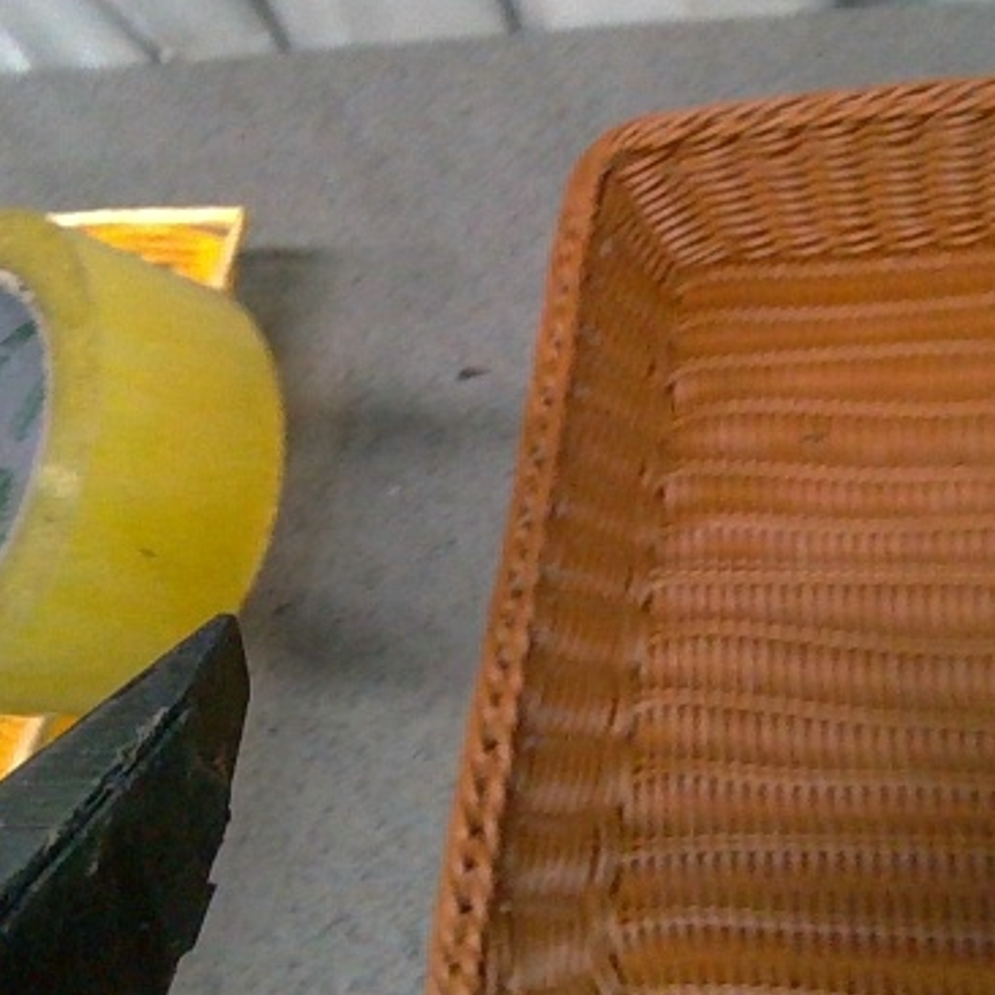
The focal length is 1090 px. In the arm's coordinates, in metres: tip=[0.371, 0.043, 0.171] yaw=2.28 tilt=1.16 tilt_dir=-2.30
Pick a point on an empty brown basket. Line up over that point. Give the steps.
Empty brown basket: at (936, 550)
Where the gripper would land: (866, 988)
Error right in the image ≈ 0.041 m
Error up in the image ≈ 0.129 m
Image right, in the arm's axes = (cos(yaw), sin(yaw)) = (cos(2.28), sin(2.28)) = (-0.651, 0.759)
Image up, in the arm's axes = (-sin(yaw), cos(yaw)) = (-0.759, -0.651)
Move = error right × image right + error up × image up = 0.041 × (-0.651, 0.759) + 0.129 × (-0.759, -0.651) = (-0.125, -0.053) m
Target = tip + move = (0.371, 0.043) + (-0.125, -0.053) = (0.246, -0.010) m
Length of the move = √((-0.125)² + (-0.053)²) = 0.136 m
Lined up to begin with (within 0.02 m)? 0.136 ≥ 0.02, so no
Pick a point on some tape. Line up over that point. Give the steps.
Tape: at (118, 474)
Where the gripper would land: (866, 988)
Error right in the image ≈ -0.123 m
Error up in the image ≈ 0.073 m
Image right, in the arm's axes = (cos(yaw), sin(yaw)) = (cos(2.28), sin(2.28)) = (-0.651, 0.759)
Image up, in the arm's axes = (-sin(yaw), cos(yaw)) = (-0.759, -0.651)
Move = error right × image right + error up × image up = -0.123 × (-0.651, 0.759) + 0.073 × (-0.759, -0.651) = (0.025, -0.141) m
Target = tip + move = (0.371, 0.043) + (0.025, -0.141) = (0.396, -0.098) m
Length of the move = √(0.025² + (-0.141)²) = 0.143 m
Lined up to begin with (within 0.02 m)? 0.143 ≥ 0.02, so no
